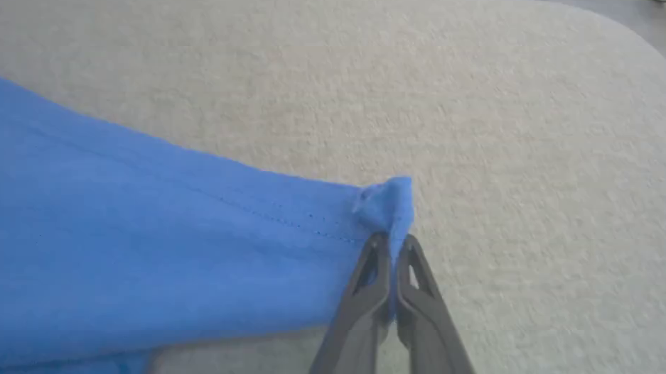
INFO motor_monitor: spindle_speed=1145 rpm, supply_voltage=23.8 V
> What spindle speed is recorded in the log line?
The recorded spindle speed is 1145 rpm.
> Estimate the distance from the camera to the garment seen at (x=101, y=253). Measure in millimeters.
~117 millimetres.
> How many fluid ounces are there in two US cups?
There are 16 US fluid ounces in two US cups.
> Is the spot at (x=490, y=358) nearer the camera than the spot at (x=511, y=254) is? Return a boolean.
True
> i need the depth for the spot at (x=289, y=56)
Measure in millimeters.
~204 millimetres.
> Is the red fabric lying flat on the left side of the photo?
The fabric is blue, not red.
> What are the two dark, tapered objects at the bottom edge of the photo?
They are the fingers of a gripper.
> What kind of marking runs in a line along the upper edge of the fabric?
Stitching
